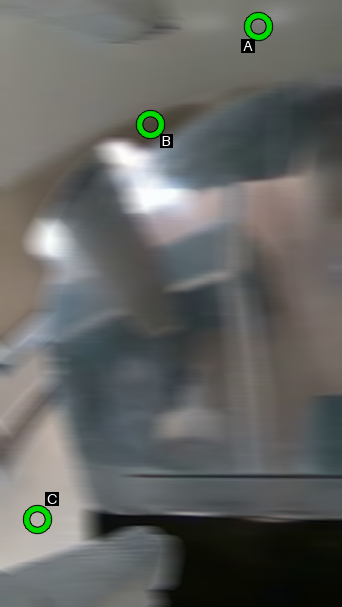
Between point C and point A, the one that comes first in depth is point A.
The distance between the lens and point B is 16 cm.
